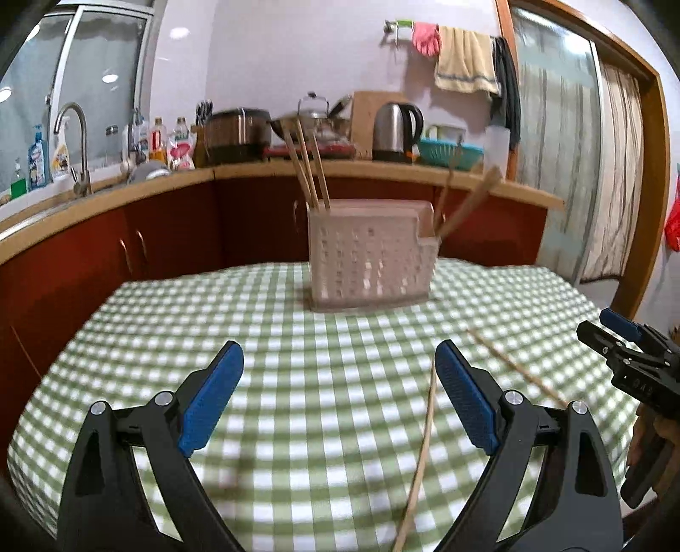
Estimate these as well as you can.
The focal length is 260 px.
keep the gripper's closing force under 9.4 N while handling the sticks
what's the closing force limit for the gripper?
9.4 N

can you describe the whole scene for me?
a gripper with blue pads reaches over a table covered in a green and white checked cloth, with a pale perforated holder of sticks and wooden utensils on it and two more thin sticks lying loose. behind it is a kitchen counter with dark red cabinets, a sink tap, bottles, kettles and pots. another gripper held by a hand shows at the right edge.

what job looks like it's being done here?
probably putting chopsticks in the holder

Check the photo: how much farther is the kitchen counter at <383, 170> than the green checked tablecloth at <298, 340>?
34.2 cm

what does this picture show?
a gripper's view of a kitchen table with a checked cloth, a pale holder full of wooden sticks and utensils, and a couple of loose sticks.

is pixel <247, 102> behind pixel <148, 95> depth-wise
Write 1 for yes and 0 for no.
1

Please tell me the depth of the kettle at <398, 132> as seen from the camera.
78.8 cm

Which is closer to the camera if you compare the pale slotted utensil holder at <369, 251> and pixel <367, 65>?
the pale slotted utensil holder at <369, 251>

